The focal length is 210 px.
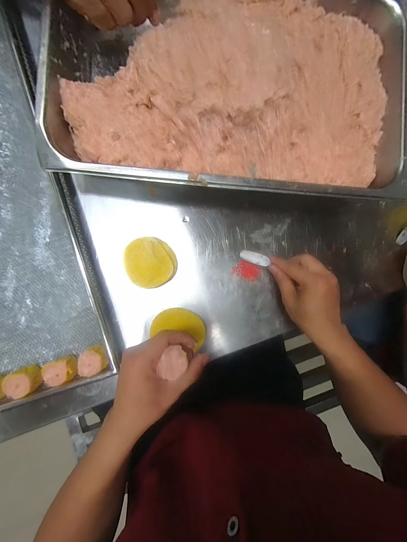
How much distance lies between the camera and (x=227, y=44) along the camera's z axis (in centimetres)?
29.9

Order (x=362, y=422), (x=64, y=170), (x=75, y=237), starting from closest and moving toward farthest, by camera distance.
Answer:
(x=64, y=170)
(x=75, y=237)
(x=362, y=422)

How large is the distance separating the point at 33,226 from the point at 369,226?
553mm

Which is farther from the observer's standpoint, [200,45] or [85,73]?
[85,73]

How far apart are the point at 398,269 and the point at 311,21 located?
427 millimetres

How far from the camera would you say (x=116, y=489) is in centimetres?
26.6

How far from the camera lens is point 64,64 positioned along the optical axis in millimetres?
305

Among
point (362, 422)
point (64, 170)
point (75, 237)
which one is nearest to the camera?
point (64, 170)

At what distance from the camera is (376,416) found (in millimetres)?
318

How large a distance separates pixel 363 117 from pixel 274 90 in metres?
0.163

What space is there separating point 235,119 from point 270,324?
320 mm

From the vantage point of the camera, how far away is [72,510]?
9.05 inches

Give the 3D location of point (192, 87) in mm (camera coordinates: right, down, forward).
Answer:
(-15, -243, 291)

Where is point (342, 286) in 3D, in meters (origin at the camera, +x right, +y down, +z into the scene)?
(0.248, 0.028, 0.381)

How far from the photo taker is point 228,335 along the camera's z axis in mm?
382

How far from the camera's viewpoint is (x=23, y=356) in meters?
0.315

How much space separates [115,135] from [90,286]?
21.1 centimetres

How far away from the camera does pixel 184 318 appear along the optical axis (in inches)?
12.76

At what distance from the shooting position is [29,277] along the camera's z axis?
321 mm

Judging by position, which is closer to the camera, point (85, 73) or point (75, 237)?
point (75, 237)

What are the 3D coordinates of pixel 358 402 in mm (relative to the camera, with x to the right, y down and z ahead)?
(244, 209, 332)

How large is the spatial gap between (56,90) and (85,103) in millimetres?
45

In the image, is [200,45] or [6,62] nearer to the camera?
[200,45]
